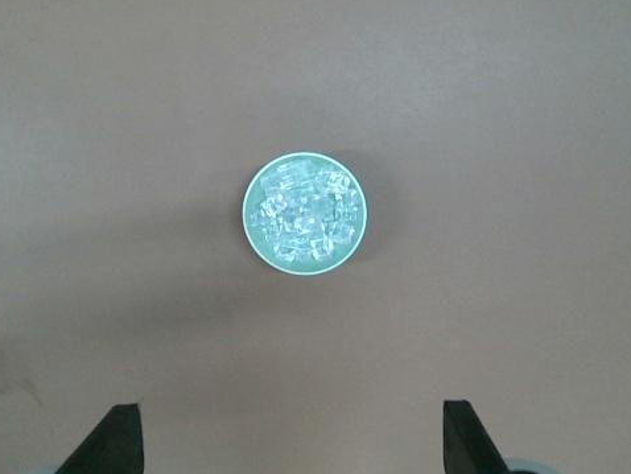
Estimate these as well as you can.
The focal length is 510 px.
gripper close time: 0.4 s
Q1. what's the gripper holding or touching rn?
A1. Nothing, the jaws are empty

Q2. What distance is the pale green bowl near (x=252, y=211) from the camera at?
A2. ~56.3 cm.

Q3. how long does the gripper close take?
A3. The gripper close time is 0.4 s.

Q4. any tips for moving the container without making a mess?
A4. Keep it level and move it slowly so the loose pieces inside don't spill.

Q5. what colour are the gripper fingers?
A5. The gripper fingers are black.

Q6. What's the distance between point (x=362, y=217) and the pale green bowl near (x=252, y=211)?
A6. ~12.1 cm.

